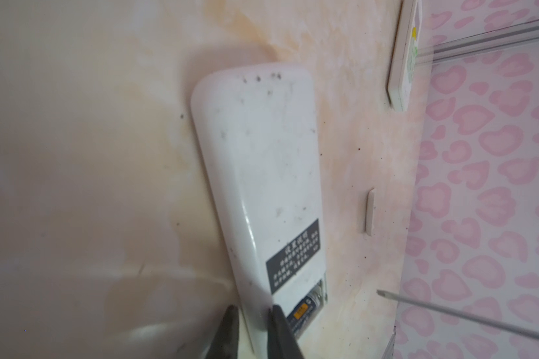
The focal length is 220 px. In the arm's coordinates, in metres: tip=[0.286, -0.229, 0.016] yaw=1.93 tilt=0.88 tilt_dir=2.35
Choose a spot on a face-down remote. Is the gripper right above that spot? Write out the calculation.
Face-down remote: at (259, 173)
Where the gripper would land: (249, 320)
Error right in the picture ~ -0.005 m, ignoring height (the point only appears right of the landing spot because of the viewpoint)
Error up in the picture ~ 0.058 m
Picture right, in the arm's axes = (cos(yaw), sin(yaw)) = (cos(1.93), sin(1.93)) = (-0.352, 0.936)
Picture up, in the arm's axes = (-sin(yaw), cos(yaw)) = (-0.936, -0.352)
Move = error right * picture right + error up * picture up = -0.005 * (-0.352, 0.936) + 0.058 * (-0.936, -0.352) = (-0.053, -0.025) m
Target = tip + move = (0.286, -0.229) + (-0.053, -0.025) = (0.233, -0.254) m
Length of the move = sqrt((-0.053)**2 + (-0.025)**2) = 0.059 m
Lined up (within 0.02 m)? 0.059 >= 0.02, so no
